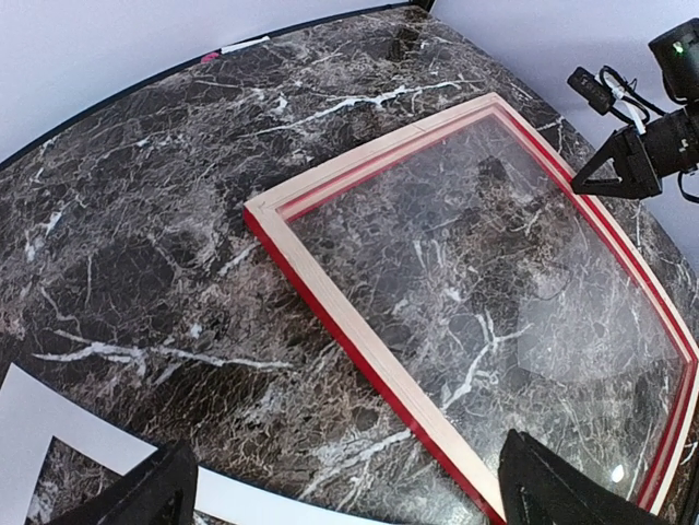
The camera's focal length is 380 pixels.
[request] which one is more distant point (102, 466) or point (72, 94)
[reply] point (72, 94)
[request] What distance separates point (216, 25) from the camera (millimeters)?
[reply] approximately 332 millimetres
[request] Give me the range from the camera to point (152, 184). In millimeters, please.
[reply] approximately 252 millimetres
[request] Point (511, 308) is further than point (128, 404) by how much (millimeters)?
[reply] approximately 94 millimetres
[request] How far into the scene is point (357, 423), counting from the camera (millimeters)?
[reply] approximately 215 millimetres
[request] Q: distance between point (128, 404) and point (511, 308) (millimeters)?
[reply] approximately 283 millimetres
